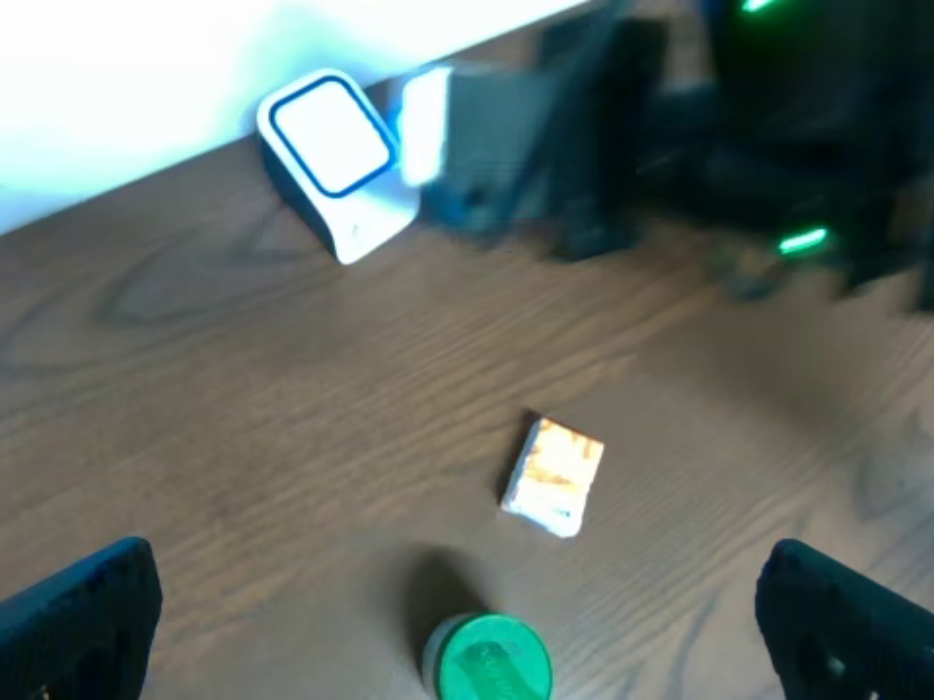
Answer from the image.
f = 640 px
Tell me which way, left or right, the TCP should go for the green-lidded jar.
right
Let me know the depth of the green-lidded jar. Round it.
0.36 m
